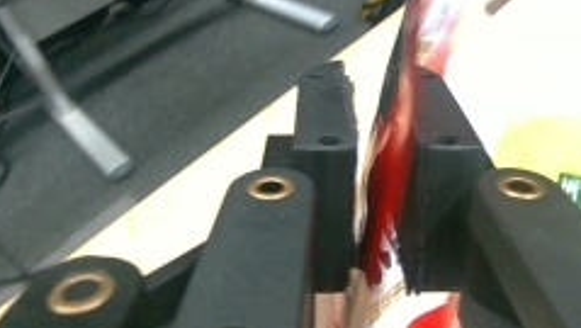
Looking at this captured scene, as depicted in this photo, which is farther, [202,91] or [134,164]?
[202,91]

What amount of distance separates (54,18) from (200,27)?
1.668 feet

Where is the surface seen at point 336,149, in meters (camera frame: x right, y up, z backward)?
(0.007, 0.002, -0.084)

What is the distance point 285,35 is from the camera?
1.697 meters

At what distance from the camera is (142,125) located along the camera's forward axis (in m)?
1.501

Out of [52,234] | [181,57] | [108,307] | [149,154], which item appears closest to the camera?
[108,307]

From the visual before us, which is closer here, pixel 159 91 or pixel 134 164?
pixel 134 164

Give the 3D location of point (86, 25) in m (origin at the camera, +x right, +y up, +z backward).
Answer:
(-0.715, 0.490, -1.889)

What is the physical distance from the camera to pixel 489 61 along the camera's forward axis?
0.364m

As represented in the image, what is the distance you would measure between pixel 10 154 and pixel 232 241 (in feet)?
5.386

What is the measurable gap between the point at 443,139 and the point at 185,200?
0.293 m

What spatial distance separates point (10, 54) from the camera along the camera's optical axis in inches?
59.14

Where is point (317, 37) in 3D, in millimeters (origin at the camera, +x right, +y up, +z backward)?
(86, 399, -1644)

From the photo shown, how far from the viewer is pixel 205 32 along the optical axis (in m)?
1.805

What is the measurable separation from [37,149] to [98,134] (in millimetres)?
188

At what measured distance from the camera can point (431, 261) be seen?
0.085 metres

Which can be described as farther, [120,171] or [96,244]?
[120,171]

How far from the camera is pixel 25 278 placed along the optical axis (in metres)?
1.199

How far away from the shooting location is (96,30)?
1.927 meters

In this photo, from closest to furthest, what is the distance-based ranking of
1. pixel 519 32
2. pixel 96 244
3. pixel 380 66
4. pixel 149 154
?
pixel 96 244 < pixel 519 32 < pixel 380 66 < pixel 149 154

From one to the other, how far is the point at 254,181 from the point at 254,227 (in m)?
0.011

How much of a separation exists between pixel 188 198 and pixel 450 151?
0.297 metres

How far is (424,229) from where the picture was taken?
8.4cm
